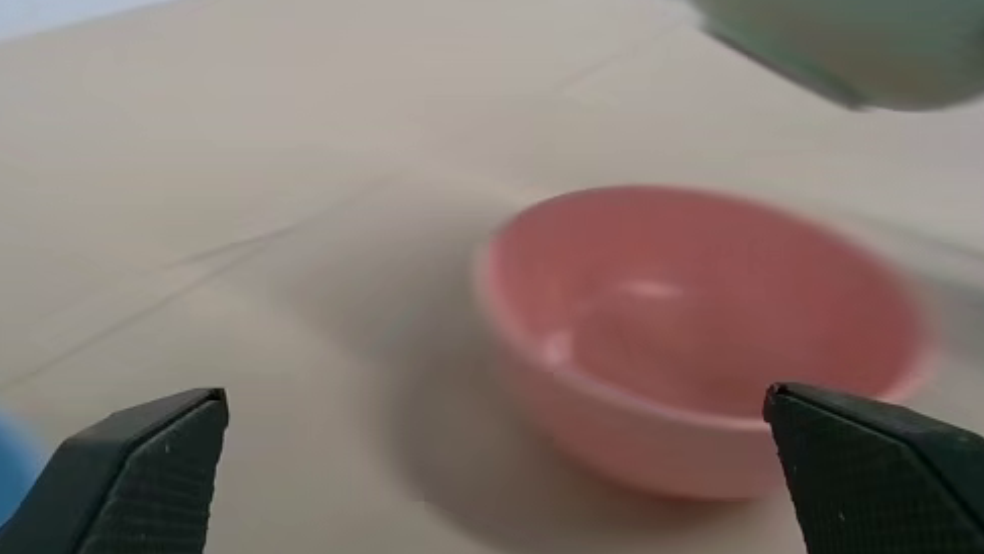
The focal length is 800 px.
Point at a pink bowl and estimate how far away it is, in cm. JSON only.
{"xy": [647, 310], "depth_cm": 30.0}
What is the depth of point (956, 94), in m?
0.198
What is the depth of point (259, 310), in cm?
33.1
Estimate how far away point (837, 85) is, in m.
0.214
